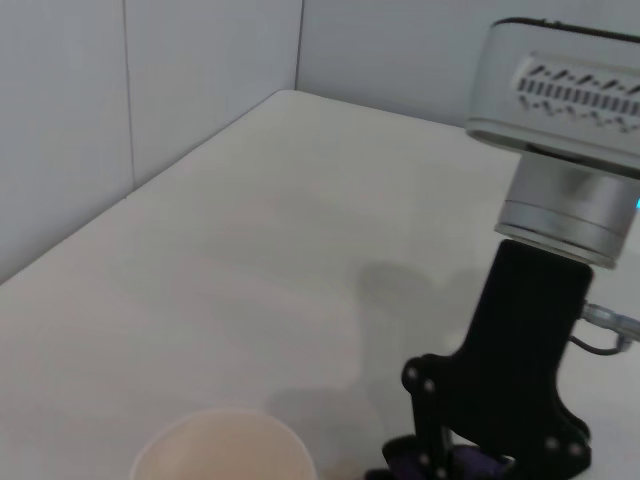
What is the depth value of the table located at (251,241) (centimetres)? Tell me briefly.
Roughly 53.5cm from the viewpoint.
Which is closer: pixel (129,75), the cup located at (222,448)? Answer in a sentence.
That's the cup located at (222,448).
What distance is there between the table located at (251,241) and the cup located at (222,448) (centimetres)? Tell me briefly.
Straight line: 26.5cm.
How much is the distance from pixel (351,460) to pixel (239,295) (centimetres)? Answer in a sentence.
They're about 16.4cm apart.
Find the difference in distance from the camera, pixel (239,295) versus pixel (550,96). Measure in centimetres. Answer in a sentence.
Pixel (239,295) is farther by 24.4cm.
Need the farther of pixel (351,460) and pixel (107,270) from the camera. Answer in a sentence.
That's pixel (107,270).
